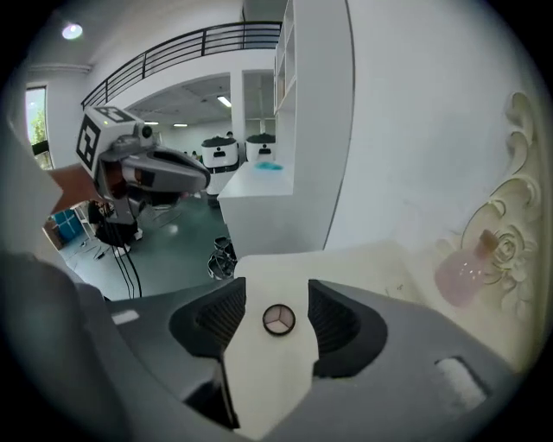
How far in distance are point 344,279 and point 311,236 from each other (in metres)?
0.558

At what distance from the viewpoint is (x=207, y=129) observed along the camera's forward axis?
13.708ft

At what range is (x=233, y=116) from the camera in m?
2.175

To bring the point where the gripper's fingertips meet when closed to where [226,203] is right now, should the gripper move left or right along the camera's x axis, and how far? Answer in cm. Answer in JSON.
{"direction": "left", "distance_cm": 23.8}

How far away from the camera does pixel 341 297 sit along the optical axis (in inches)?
2.43

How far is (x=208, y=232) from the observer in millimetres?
1722

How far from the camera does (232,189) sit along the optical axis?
2.272 ft

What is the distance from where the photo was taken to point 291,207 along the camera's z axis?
66.2cm

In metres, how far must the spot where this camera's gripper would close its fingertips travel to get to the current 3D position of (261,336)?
0.139

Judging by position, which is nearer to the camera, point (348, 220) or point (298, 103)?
point (298, 103)

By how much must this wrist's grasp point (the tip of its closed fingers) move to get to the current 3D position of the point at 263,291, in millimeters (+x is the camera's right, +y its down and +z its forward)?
(-17, 87, 118)

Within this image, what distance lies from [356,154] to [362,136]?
8.0 centimetres

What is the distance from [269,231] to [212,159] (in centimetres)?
170.5

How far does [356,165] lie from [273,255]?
49.8cm

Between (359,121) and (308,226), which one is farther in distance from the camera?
(308,226)

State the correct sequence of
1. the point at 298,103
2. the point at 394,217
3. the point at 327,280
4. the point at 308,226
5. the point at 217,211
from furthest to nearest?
the point at 217,211 → the point at 308,226 → the point at 298,103 → the point at 394,217 → the point at 327,280

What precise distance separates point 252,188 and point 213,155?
5.094 ft

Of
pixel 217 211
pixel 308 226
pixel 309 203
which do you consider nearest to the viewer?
pixel 309 203

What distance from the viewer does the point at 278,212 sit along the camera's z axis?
0.673 meters

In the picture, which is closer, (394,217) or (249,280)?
(249,280)

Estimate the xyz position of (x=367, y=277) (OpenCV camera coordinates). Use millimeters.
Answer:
(197, 131, 232)

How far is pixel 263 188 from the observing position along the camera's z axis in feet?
2.295

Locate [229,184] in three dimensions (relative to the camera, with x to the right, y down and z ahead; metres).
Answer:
(-0.288, -0.202, 0.767)

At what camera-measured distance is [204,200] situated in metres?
2.602

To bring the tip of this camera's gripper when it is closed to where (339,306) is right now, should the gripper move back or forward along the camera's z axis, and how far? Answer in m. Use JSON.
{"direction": "back", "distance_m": 0.049}

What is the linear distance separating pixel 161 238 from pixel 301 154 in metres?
2.237

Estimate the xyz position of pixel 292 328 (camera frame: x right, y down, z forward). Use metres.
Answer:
(0.026, 0.175, 0.167)
